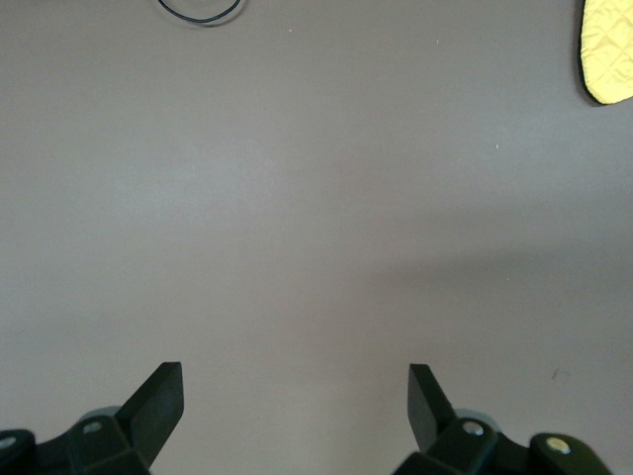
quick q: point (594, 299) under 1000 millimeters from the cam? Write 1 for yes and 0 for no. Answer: 1
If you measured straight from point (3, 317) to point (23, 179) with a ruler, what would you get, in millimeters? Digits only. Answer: 234
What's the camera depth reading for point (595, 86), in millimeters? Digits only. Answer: 548
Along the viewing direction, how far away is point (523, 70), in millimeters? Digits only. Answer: 563
